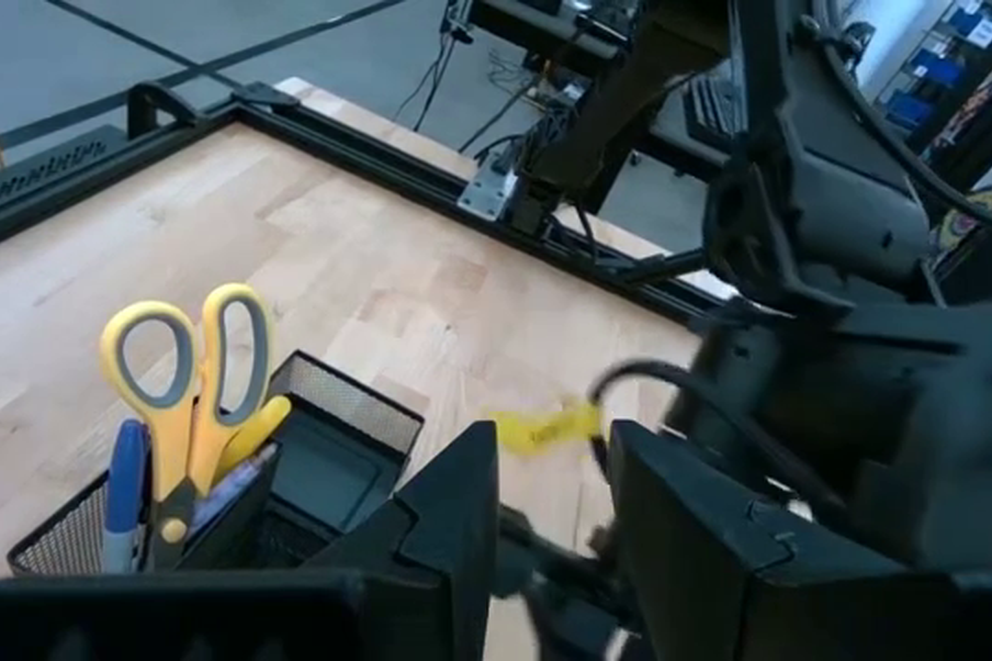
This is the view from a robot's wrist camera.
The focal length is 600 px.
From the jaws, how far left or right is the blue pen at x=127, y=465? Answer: 165 mm left
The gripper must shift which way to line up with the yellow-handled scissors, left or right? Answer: left
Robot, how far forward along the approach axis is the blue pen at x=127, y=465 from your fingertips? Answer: ~119 mm
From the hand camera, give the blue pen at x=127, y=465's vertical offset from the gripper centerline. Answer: 81 mm down
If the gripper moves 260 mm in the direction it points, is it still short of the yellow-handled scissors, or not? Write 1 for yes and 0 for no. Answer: 0
